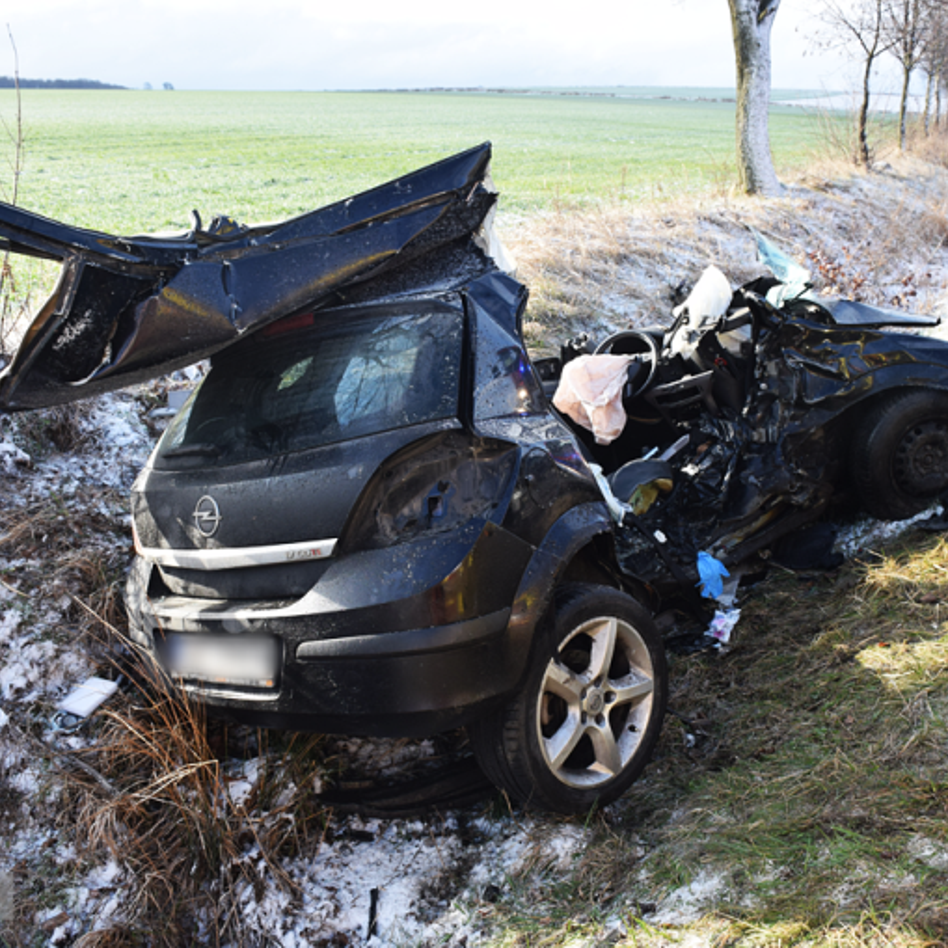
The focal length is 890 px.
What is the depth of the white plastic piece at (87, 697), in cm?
343.6
